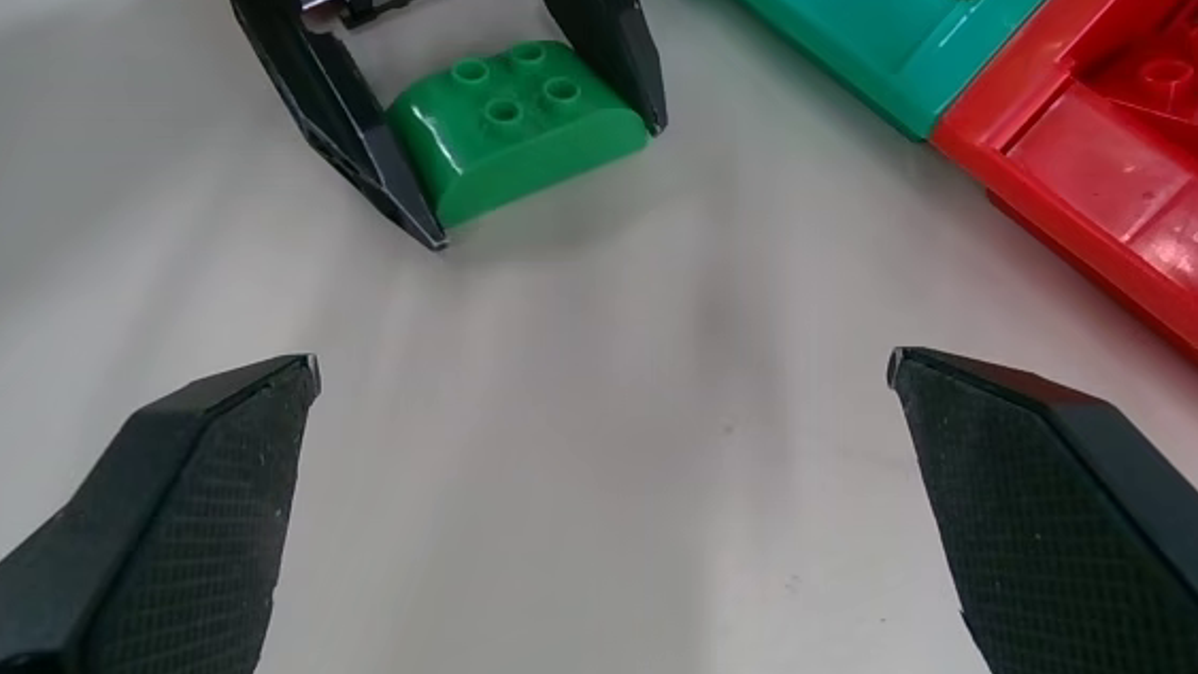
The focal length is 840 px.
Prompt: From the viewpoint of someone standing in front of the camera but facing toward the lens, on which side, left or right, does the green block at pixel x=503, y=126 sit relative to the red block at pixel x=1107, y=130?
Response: Right.

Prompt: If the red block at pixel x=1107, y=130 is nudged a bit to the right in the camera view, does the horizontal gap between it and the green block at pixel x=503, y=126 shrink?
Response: No.

